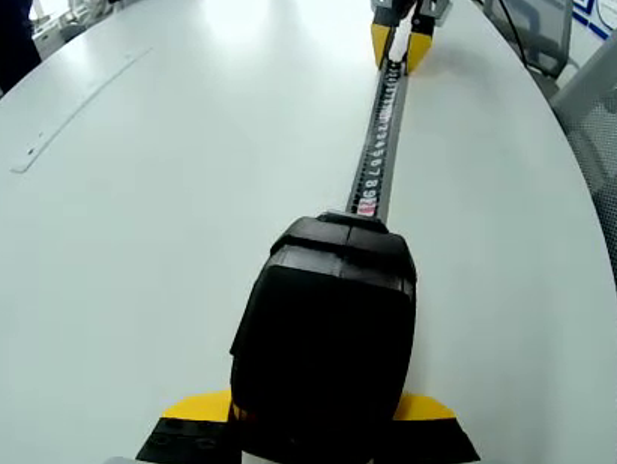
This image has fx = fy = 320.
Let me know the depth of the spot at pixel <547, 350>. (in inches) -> 5.4 in
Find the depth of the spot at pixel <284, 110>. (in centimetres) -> 27.0 cm
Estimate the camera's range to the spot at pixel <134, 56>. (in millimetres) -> 429 mm
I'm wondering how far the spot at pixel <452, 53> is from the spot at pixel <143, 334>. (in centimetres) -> 46.0 cm
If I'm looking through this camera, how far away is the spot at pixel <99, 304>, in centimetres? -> 17.0 cm
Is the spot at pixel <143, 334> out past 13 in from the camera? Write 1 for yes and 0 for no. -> 0
